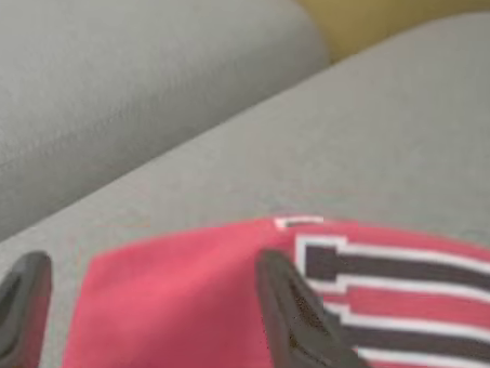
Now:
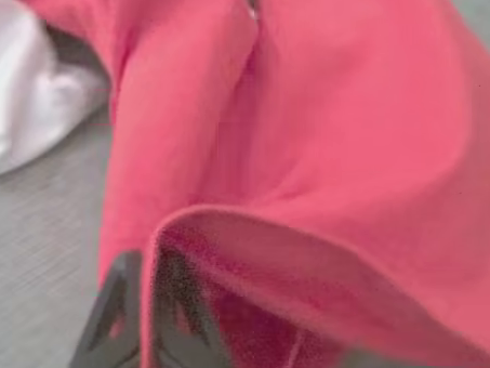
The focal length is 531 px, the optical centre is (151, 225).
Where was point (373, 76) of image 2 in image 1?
out of view
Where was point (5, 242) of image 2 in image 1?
out of view
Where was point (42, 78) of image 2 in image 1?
out of view
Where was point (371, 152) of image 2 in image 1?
out of view
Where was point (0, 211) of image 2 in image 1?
out of view
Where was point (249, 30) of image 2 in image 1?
out of view
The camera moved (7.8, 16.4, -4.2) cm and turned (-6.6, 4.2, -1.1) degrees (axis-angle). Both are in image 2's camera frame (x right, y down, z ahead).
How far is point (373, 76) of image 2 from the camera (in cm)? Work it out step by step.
Same point in image 1: out of view, so can't triangulate
Depth: about 15.7 cm
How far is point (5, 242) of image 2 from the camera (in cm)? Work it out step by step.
Same point in image 1: out of view, so can't triangulate
Depth: about 15.7 cm
